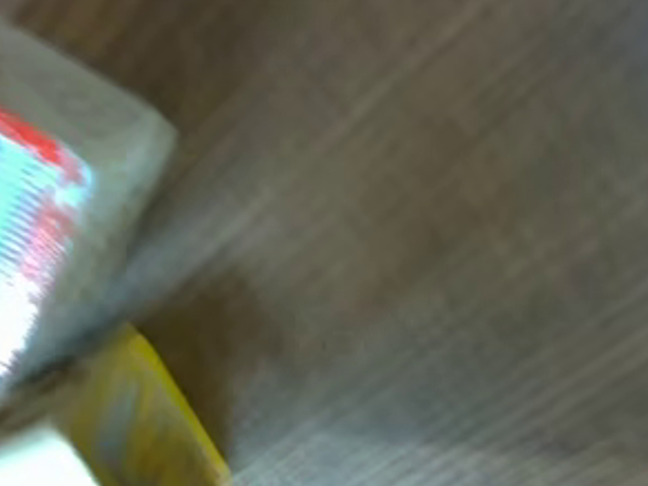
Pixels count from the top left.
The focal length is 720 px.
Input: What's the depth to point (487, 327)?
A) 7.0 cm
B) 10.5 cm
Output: B
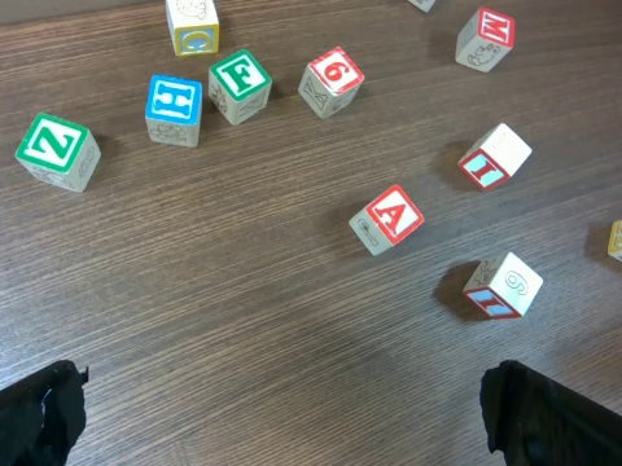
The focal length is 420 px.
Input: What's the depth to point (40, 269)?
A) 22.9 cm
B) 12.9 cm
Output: A
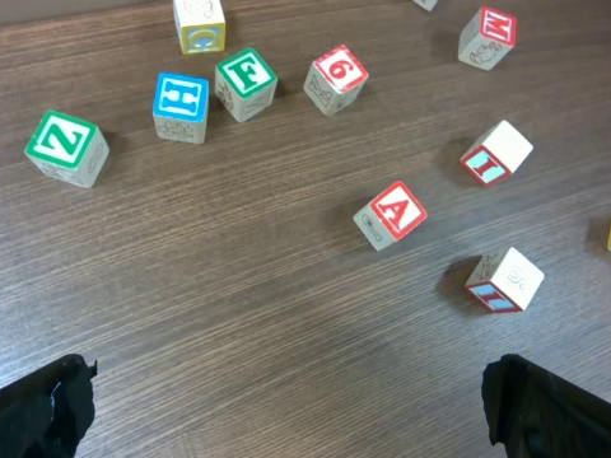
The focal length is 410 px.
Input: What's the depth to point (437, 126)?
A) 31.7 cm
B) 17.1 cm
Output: A
